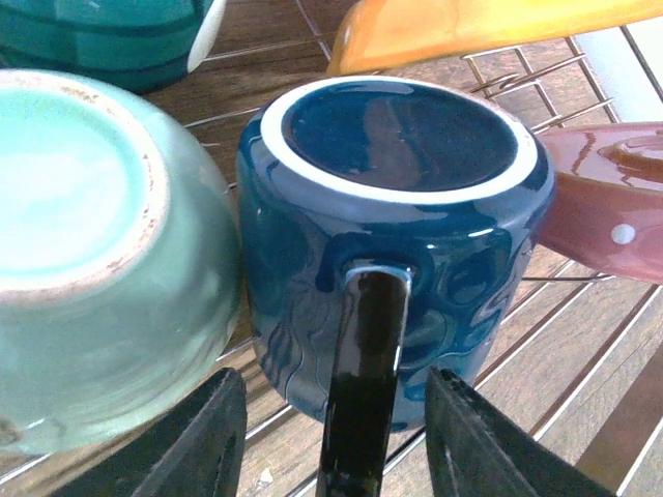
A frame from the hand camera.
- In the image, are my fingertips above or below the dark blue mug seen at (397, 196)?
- In the image, the fingertips are below the dark blue mug seen at (397, 196).
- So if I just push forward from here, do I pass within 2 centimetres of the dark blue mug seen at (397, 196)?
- no
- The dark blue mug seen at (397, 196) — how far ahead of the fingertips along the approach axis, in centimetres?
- Roughly 0.8 centimetres ahead of the tips.
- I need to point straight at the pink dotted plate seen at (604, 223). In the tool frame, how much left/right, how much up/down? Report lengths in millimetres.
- In the gripper's own frame, pointing the fingers straight at the pink dotted plate seen at (604, 223) calls for a shift of 79 millimetres right and 28 millimetres up.
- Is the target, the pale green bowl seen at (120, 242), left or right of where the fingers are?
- Hmm, left.
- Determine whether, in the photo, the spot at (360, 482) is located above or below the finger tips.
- In the photo, the spot at (360, 482) is below the finger tips.
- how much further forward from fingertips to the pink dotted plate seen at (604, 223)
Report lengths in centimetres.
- That'd be 4.0 centimetres.
